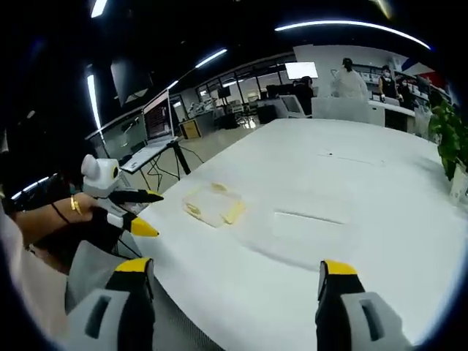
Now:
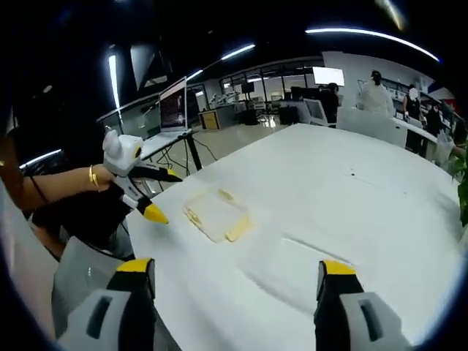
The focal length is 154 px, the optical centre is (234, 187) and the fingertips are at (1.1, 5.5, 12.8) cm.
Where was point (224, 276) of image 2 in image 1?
[229, 253]
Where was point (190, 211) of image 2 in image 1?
[190, 205]
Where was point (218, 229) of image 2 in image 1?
[216, 216]
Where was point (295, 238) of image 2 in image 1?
[286, 210]
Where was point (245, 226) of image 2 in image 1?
[239, 210]
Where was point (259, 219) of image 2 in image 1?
[251, 202]
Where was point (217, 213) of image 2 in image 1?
[214, 204]
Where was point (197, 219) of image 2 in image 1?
[197, 211]
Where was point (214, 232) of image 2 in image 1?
[213, 219]
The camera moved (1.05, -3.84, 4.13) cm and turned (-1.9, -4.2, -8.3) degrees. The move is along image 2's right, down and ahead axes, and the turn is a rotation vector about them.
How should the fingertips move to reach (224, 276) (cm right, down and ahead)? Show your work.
Match in image 1: (229, 253)
Lens distortion: too large to triangulate
Estimated depth ≈ 22.7 cm
Right of the camera ≈ -1.8 cm
Down from the camera ≈ 14.9 cm
From the fingertips = (right, down, depth) - fingertips = (-1.8, 14.9, 22.7) - (1.1, 5.5, 12.8) = (-2.9, 9.4, 9.9) cm
Between the fingers? no
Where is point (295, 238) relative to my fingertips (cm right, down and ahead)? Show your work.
Match in image 1: (286, 210)
Lens distortion: too large to triangulate
Estimated depth ≈ 26.3 cm
Right of the camera ≈ 11.4 cm
Down from the camera ≈ 9.4 cm
From the fingertips = (right, down, depth) - fingertips = (11.4, 9.4, 26.3) - (1.1, 5.5, 12.8) = (10.3, 3.9, 13.5) cm
Between the fingers? no
